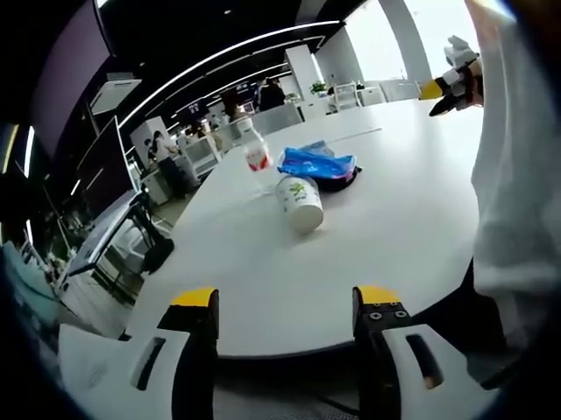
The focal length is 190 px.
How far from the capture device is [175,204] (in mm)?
3312

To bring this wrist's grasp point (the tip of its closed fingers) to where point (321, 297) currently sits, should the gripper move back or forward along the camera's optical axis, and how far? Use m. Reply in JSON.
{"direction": "forward", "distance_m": 0.062}

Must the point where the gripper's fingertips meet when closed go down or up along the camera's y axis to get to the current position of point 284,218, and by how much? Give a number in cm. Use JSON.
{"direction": "up", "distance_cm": 3.2}

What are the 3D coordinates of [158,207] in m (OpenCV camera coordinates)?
(-3.035, -0.001, 3.646)

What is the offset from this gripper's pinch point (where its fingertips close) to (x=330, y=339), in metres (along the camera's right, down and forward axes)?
(0.046, 0.077, 0.017)

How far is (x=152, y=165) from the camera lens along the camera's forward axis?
3.262 m

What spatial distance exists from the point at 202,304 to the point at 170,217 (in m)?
3.411

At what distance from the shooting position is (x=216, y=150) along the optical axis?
8.344 feet

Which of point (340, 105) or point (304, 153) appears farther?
point (340, 105)

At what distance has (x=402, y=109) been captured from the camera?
0.758 m

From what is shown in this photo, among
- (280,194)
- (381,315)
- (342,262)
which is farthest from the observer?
(280,194)

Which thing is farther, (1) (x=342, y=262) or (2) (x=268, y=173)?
(2) (x=268, y=173)

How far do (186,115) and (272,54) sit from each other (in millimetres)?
3618

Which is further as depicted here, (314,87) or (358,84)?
(314,87)

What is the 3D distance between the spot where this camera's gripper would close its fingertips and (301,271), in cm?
10.8

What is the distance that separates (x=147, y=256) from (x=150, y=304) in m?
0.146

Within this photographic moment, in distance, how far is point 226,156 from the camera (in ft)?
3.339

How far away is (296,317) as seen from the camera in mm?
175

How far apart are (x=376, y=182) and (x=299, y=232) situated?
0.180m

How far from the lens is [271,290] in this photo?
0.215 metres

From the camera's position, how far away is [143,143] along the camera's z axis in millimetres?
3240

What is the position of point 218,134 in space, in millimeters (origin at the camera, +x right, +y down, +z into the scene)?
(-1139, -1247, 2819)

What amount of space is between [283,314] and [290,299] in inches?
0.81

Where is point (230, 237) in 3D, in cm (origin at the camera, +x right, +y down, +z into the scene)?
(-10.7, 5.7, 34.0)

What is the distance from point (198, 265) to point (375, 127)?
0.719 m

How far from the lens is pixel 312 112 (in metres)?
2.976

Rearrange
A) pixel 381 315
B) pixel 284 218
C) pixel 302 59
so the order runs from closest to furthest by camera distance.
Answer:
pixel 381 315 → pixel 284 218 → pixel 302 59
